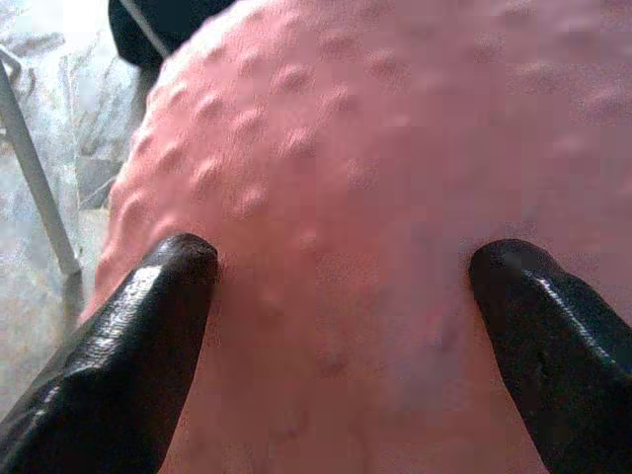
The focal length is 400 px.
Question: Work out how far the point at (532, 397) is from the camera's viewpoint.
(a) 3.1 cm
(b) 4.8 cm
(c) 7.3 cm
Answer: (c) 7.3 cm

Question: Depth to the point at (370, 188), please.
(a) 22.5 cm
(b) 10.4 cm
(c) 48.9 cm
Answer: (b) 10.4 cm

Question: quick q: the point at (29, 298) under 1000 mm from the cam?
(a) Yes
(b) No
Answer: (a) Yes

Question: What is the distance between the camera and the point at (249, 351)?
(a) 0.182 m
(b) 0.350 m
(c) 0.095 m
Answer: (c) 0.095 m

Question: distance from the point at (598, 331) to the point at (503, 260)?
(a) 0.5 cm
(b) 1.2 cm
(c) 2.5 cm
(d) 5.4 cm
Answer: (c) 2.5 cm

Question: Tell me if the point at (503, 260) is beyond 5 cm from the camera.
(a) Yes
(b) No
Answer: (a) Yes

